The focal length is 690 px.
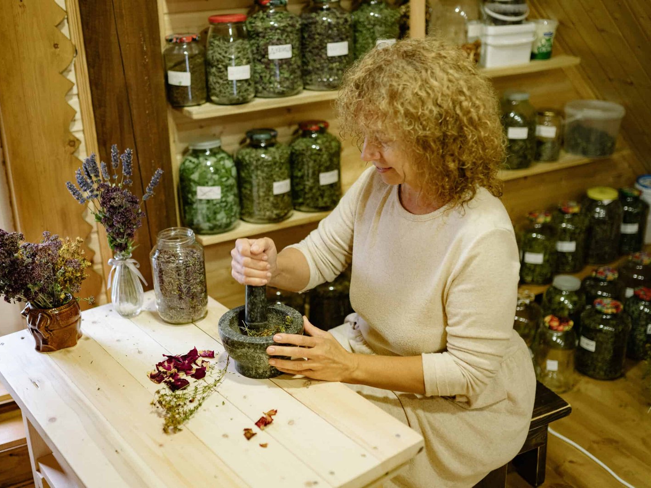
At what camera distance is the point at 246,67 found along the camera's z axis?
2.01 m

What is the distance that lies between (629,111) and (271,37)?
164 centimetres

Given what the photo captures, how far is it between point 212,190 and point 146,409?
88 cm

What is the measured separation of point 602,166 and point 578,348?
3.19 feet

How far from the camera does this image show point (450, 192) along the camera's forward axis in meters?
1.49

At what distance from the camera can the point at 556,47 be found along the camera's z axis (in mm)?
2791

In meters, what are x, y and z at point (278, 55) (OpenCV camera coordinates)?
(-0.14, -0.56, 2.05)

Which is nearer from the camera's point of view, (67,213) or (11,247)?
(11,247)

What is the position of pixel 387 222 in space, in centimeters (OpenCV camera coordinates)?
(14, -5, 162)

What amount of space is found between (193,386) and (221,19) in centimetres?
106

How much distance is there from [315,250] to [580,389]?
1387 millimetres

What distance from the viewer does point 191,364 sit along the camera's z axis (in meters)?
1.48

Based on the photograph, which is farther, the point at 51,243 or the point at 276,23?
the point at 276,23

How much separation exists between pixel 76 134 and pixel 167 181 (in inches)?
11.7

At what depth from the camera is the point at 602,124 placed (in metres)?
2.83

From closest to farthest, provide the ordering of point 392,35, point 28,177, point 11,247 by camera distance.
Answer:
point 11,247 → point 28,177 → point 392,35

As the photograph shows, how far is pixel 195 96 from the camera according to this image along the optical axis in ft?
6.65

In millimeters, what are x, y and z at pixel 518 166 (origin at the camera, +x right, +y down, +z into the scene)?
(757, -304, 2728)

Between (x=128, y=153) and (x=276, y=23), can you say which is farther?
(x=276, y=23)

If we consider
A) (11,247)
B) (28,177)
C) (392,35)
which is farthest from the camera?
(392,35)

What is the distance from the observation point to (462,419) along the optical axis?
1.56 m

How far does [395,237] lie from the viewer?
1.59 m

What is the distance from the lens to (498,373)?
1.58m
